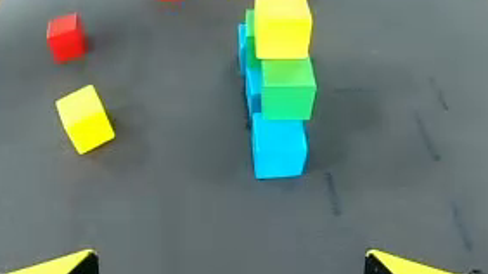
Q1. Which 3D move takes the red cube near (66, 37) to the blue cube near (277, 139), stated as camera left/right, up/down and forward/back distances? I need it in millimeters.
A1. Right: 180 millimetres; down: 89 millimetres; back: 83 millimetres

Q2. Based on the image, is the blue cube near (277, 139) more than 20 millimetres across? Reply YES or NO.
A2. YES

